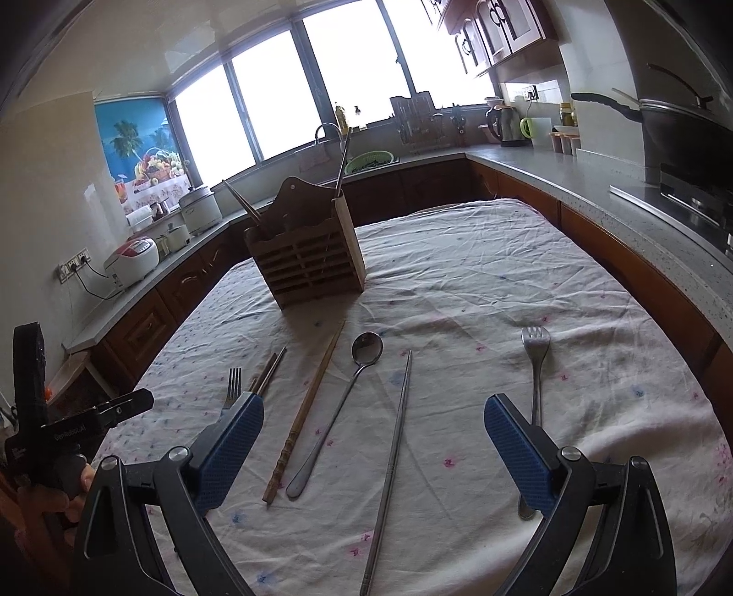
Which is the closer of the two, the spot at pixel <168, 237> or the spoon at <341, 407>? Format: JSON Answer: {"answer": "spoon at <341, 407>"}
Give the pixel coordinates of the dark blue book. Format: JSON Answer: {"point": null}
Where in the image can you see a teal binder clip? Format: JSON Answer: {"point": null}
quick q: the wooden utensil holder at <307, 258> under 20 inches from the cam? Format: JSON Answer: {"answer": true}
